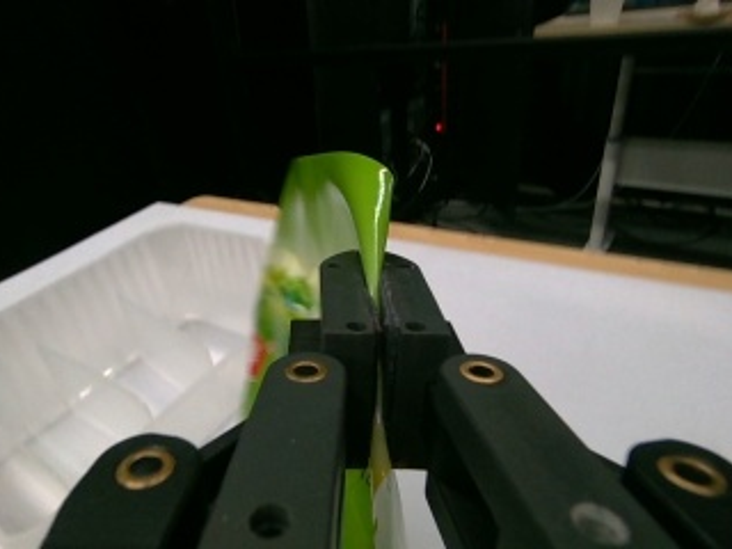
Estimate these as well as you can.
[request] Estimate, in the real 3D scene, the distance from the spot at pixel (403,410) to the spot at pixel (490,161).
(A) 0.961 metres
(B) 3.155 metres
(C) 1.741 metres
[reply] (C)
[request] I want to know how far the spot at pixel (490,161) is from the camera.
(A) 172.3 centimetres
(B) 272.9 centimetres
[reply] (A)
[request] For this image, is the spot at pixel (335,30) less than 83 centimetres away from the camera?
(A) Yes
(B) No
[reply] (B)
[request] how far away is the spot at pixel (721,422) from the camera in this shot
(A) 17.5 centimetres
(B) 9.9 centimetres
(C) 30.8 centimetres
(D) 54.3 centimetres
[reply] (C)
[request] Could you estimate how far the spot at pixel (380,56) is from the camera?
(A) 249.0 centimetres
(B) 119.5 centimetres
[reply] (B)
